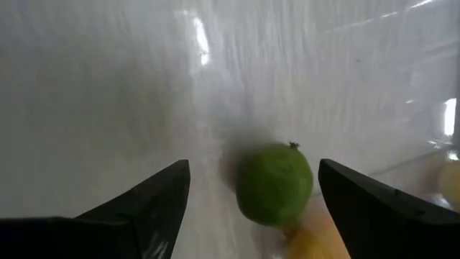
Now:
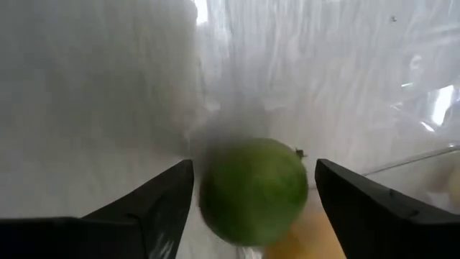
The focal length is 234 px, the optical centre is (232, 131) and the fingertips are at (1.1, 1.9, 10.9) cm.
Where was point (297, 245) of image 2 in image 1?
[309, 235]
